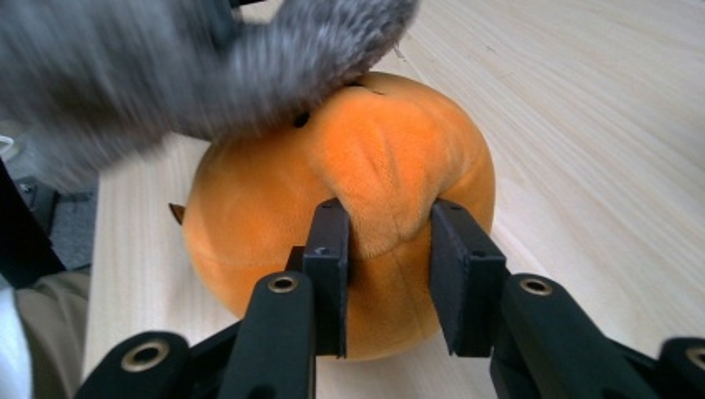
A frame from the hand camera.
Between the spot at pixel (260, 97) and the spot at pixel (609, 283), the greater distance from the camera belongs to the spot at pixel (609, 283).
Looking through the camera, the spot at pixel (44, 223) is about 107.7cm away.
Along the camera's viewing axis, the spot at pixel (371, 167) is 9.0cm out.
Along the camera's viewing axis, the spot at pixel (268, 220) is 9.7cm out.
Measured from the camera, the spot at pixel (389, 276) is 9.1cm away.
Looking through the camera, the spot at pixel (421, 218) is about 9.2cm away.
